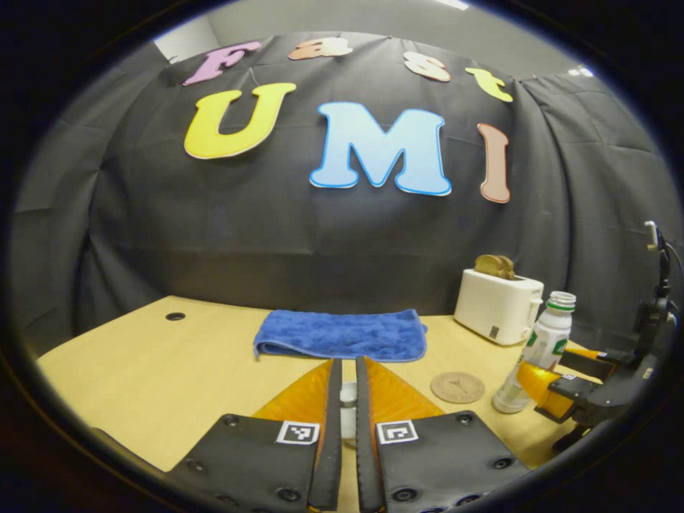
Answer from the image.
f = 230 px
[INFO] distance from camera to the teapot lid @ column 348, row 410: 8.3cm.
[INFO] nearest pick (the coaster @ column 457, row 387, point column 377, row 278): The coaster @ column 457, row 387.
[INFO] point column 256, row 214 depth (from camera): 62.7cm.
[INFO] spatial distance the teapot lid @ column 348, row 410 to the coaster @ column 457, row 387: 33.4cm.
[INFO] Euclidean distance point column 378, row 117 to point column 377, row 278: 58.8cm.
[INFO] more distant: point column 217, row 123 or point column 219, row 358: Point column 217, row 123.
